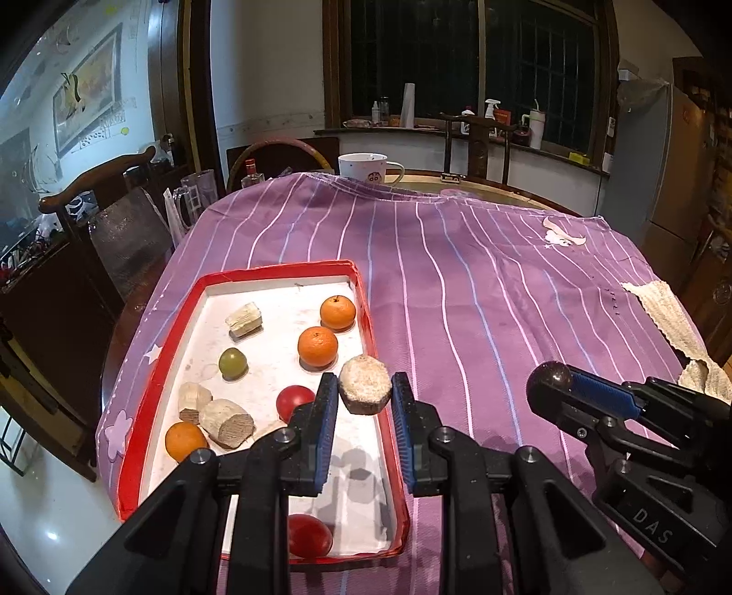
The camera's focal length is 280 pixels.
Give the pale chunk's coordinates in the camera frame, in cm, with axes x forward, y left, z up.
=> [11.2, 0.0, -3.1]
